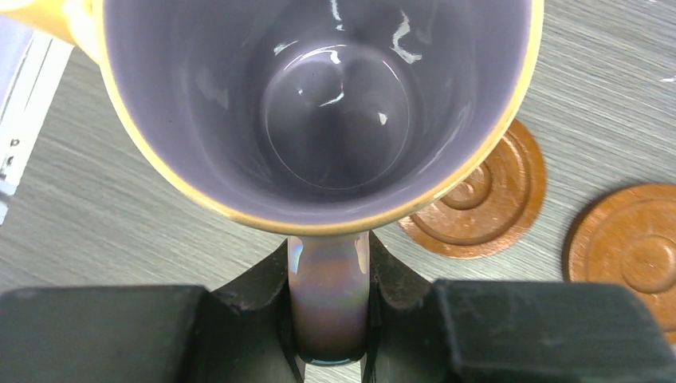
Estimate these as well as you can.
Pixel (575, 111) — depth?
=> 9.5 in
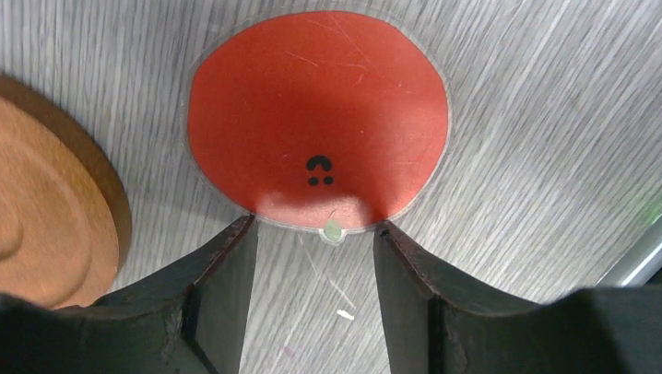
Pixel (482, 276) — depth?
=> 6.6 in
